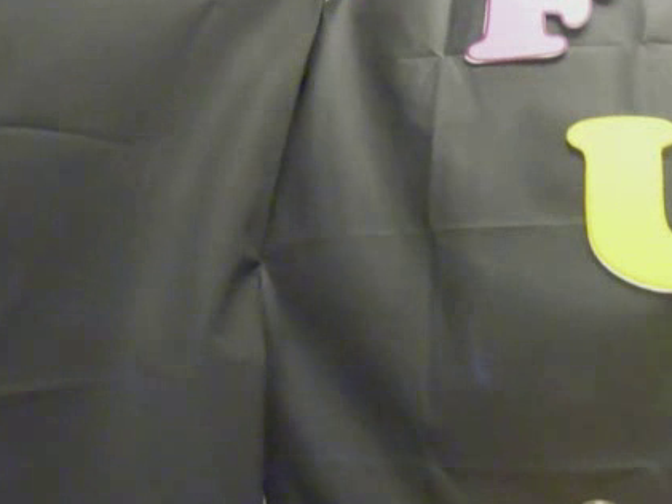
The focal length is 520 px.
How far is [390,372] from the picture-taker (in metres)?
0.78

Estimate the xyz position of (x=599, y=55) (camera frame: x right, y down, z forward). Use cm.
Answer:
(40.9, -43.1, 77.6)

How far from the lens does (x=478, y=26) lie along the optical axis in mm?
931

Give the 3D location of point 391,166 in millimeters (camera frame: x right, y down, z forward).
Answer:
(90, -172, 907)

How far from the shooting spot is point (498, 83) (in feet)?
2.80

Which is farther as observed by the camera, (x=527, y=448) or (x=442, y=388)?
(x=442, y=388)

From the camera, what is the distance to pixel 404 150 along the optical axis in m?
0.90

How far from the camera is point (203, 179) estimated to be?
911 millimetres

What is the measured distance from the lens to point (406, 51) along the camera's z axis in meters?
0.99

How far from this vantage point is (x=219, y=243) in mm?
912

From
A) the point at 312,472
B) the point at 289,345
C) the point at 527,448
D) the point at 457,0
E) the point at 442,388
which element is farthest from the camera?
the point at 457,0

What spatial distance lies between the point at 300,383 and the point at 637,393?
55.9 cm

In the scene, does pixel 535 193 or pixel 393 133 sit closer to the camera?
pixel 535 193

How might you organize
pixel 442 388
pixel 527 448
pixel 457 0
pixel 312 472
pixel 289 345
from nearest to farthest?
pixel 527 448 → pixel 442 388 → pixel 312 472 → pixel 289 345 → pixel 457 0

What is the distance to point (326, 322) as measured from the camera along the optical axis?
86.7 cm

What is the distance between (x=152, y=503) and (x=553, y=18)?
1.18 meters

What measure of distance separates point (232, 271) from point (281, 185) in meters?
0.21

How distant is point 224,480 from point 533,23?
1089mm

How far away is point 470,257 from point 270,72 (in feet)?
2.14

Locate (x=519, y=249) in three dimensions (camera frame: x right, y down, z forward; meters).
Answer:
(0.269, -0.008, 0.725)

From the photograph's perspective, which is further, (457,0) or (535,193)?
(457,0)

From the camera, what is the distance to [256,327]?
92.9cm
